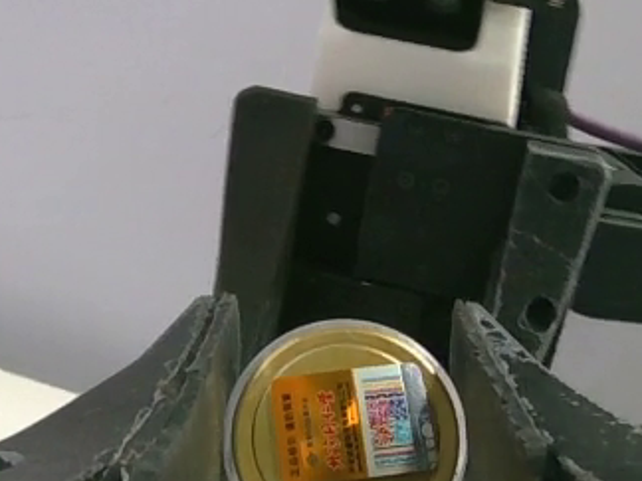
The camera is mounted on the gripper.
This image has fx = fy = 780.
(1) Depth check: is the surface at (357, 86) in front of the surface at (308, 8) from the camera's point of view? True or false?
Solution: true
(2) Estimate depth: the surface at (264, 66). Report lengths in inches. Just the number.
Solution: 23.3
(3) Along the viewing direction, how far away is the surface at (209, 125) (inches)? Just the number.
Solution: 23.9
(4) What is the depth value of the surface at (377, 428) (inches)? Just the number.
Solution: 4.9
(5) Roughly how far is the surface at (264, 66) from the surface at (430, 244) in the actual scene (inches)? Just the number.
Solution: 15.9
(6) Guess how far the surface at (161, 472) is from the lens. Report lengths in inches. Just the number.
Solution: 3.4
